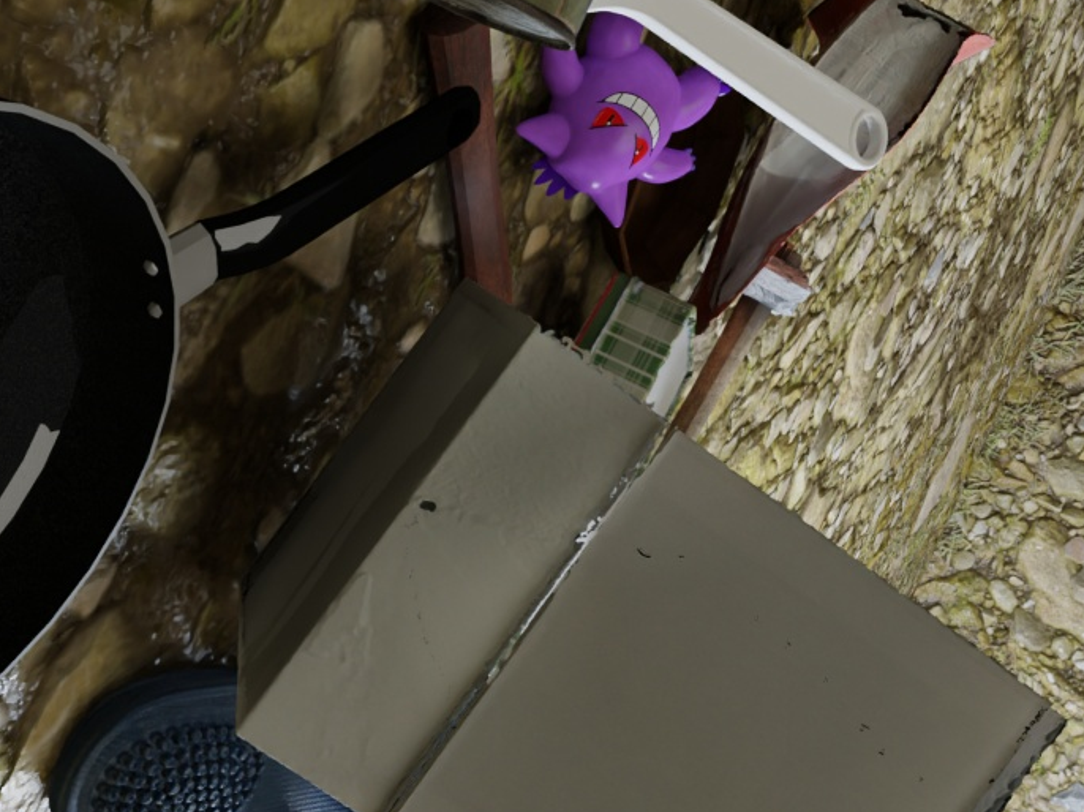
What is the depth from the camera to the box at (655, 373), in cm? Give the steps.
Opposite edges: (646, 281), (491, 672)
True size across the view: about 21.5 cm
Size in pixels = sqrt((646 - 491)^2 + (672 - 281)^2) = 421 px
Focal length: about 1450 px
Distance from the camera = focal length * true size / size in pixels = 1450 * 21.5 / 421 = 74.0 cm
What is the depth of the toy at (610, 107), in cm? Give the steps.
Opposite edges: (641, 25), (551, 194)
True size across the view: about 8.8 cm
Size in pixels = sqrt((641 - 551)^2 + (194 - 25)^2) = 191 px
Distance from the camera = focal length * true size / size in pixels = 1450 * 8.8 / 191 = 66.8 cm
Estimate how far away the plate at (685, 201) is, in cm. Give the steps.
Opposite edges: (740, 97), (624, 274)
True size across the view: about 11.6 cm
Size in pixels = sqrt((740 - 624)^2 + (274 - 97)^2) = 212 px
Distance from the camera = focal length * true size / size in pixels = 1450 * 11.6 / 212 = 79.3 cm
